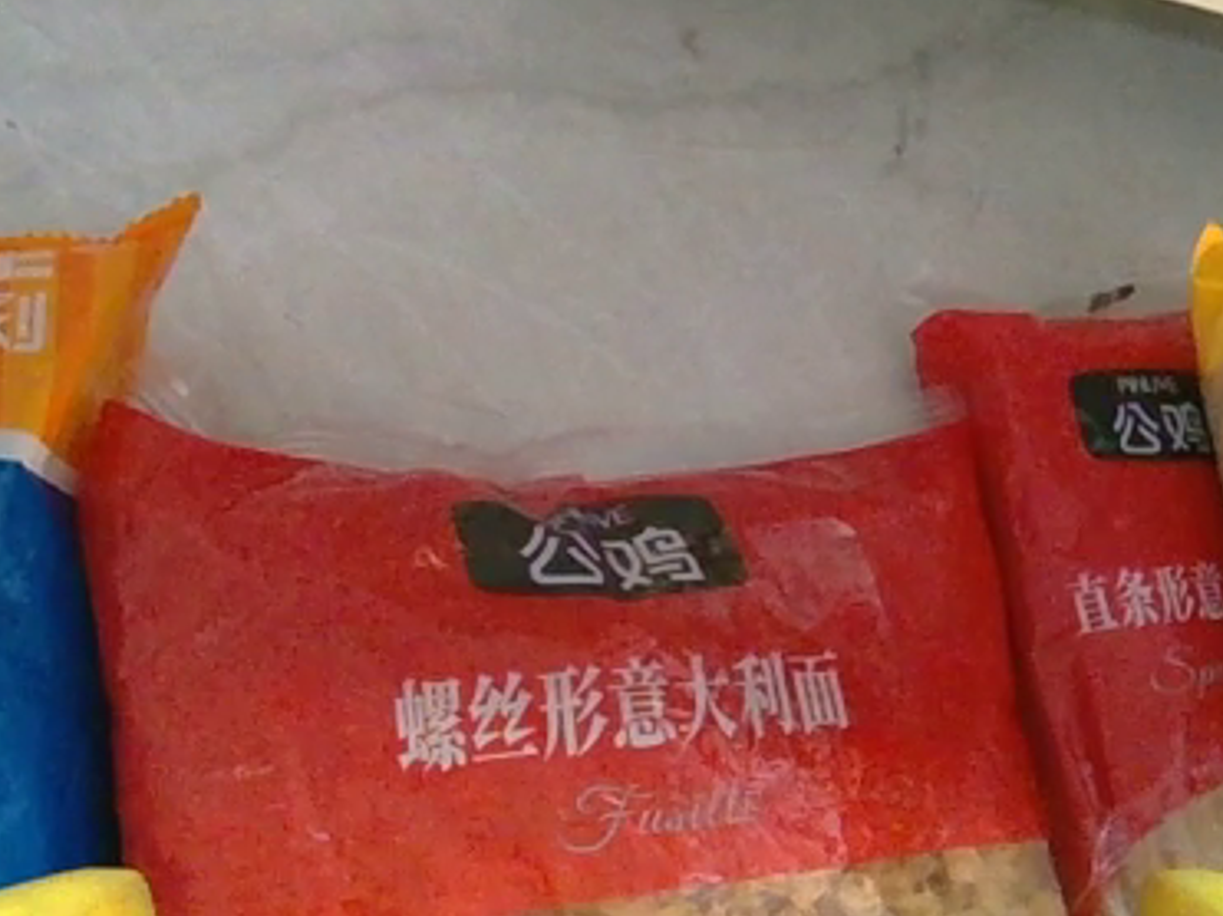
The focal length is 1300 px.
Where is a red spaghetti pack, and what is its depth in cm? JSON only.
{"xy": [581, 828], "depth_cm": 19.3}
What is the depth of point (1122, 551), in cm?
25.6
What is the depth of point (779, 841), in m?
0.20
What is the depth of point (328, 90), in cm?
28.6
